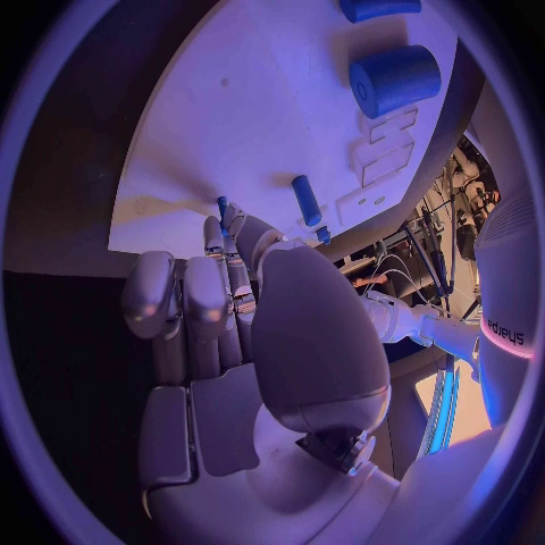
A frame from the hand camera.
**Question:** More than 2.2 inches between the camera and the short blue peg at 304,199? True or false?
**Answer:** True.

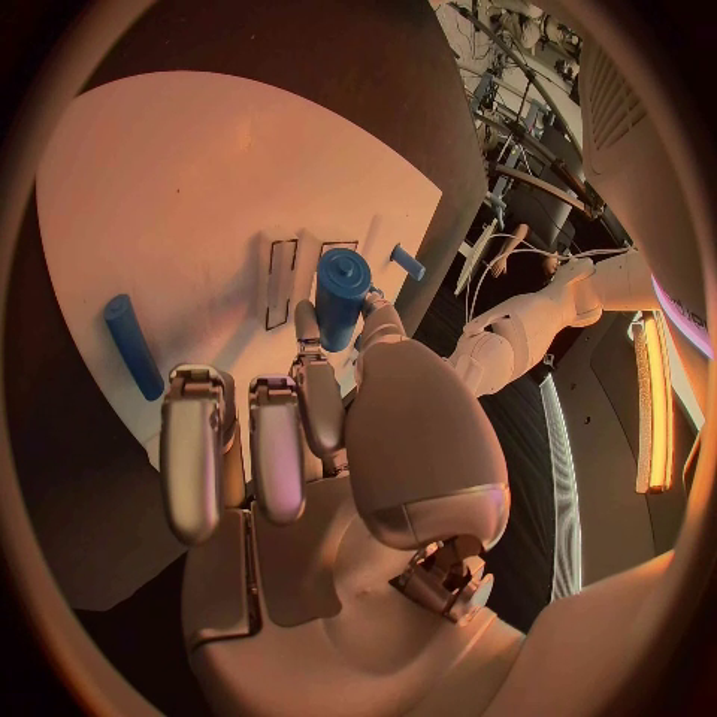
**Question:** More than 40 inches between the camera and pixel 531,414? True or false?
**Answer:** True.

